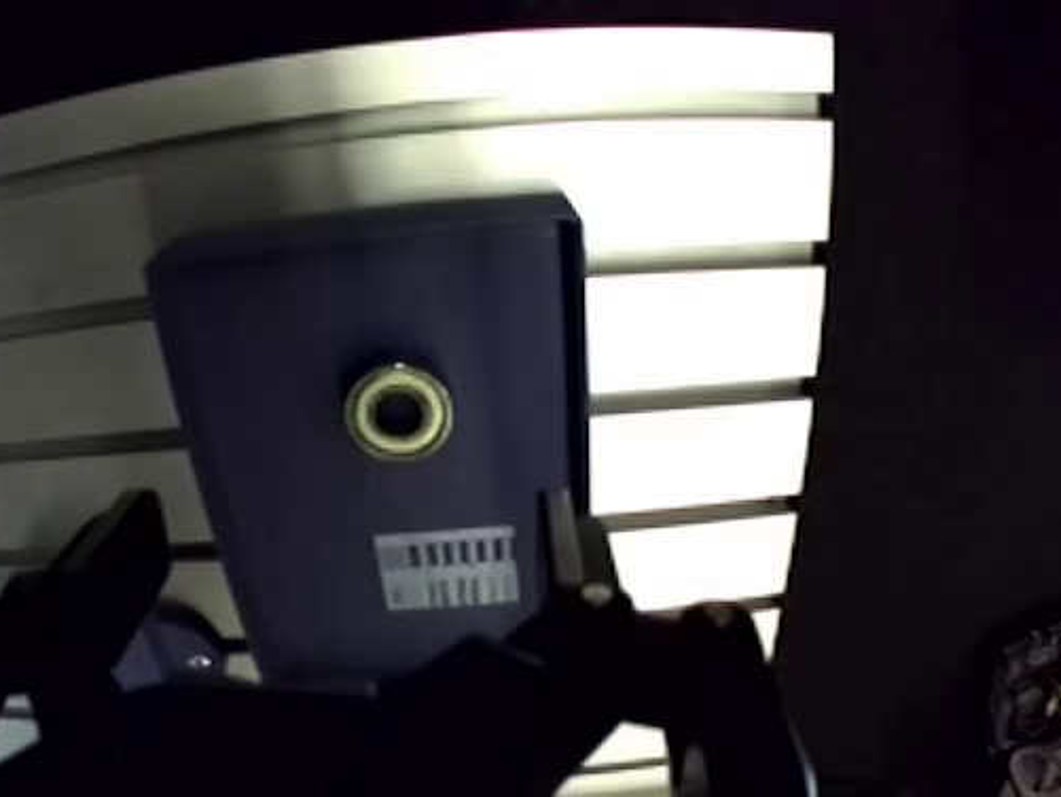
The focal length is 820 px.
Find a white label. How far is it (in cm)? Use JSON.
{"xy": [447, 569], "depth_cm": 29.6}
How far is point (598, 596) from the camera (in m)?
0.125
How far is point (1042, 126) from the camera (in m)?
1.108
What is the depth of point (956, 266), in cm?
122.7
